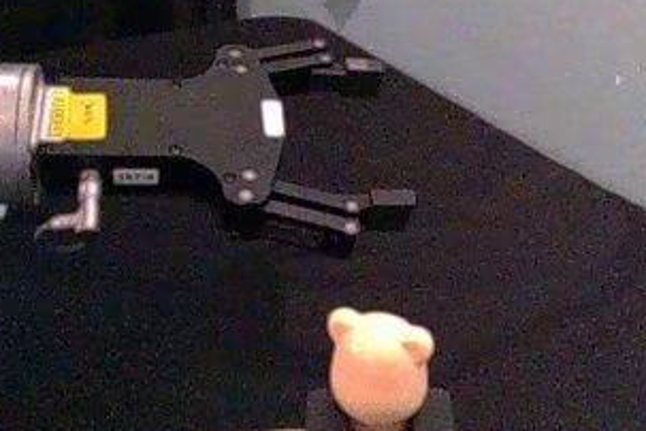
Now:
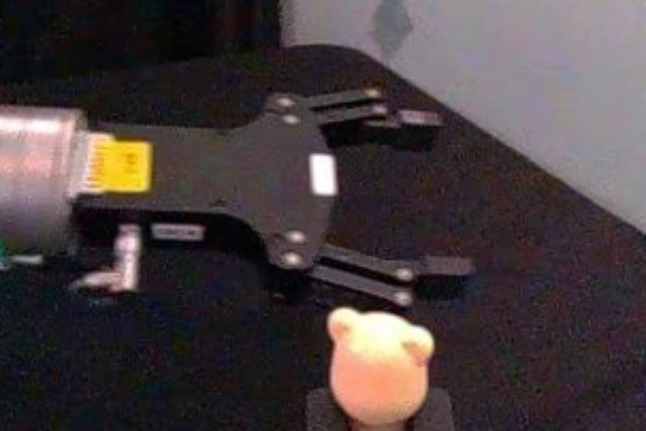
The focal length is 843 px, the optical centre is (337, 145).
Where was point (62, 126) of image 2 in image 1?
[21, 80]
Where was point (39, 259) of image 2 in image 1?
[4, 210]
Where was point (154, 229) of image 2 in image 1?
[114, 174]
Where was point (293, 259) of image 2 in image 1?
[246, 195]
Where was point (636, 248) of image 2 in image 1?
[580, 193]
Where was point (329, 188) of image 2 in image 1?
[279, 130]
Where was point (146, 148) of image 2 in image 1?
[103, 99]
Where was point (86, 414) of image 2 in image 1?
[56, 364]
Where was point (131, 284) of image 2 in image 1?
[93, 224]
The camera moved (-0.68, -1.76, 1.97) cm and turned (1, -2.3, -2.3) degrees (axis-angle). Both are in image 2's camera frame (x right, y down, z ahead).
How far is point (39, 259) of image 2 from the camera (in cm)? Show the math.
Match in image 1: (4, 210)
Lens distortion: small
Without the rotation = (4, 210) rotated by (-1, 2.3, 2.3) degrees = (40, 211)
Disparity in y = 211 - 259 = -48 px
Pixels from centre = 211 - 145 = 66 px
Depth = (focal length * move down - pixels from centre * move ahead) / disparity = (843 * (-1.76) - 66 * 1.97) / (-48) = (-1483.68 - 130.02) / (-48) = -1613.7 / (-48) = 33.6 cm
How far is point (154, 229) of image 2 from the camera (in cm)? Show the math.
Match in image 1: (114, 174)
Lens distortion: small
Without the rotation = (114, 174) rotated by (-1, 2.3, 2.3) degrees = (148, 180)
Disparity in y = 180 - 229 = -49 px
Pixels from centre = 180 - 145 = 35 px
Depth = (focal length * move down - pixels from centre * move ahead) / disparity = (843 * (-1.76) - 35 * 1.97) / (-49) = (-1483.68 - 68.95) / (-49) = -1552.63 / (-49) = 31.7 cm
